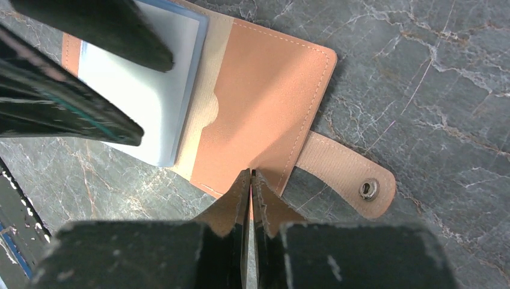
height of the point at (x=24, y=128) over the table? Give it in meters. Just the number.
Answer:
0.080
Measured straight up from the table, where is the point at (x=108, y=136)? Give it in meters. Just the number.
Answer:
0.062
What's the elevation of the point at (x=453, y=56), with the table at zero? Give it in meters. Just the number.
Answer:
0.000
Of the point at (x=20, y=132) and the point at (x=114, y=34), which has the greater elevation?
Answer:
point at (x=20, y=132)
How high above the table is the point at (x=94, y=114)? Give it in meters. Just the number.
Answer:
0.072
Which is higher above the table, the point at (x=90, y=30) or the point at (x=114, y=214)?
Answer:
point at (x=90, y=30)
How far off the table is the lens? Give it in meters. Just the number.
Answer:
0.140
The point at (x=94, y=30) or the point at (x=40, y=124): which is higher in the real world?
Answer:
point at (x=40, y=124)
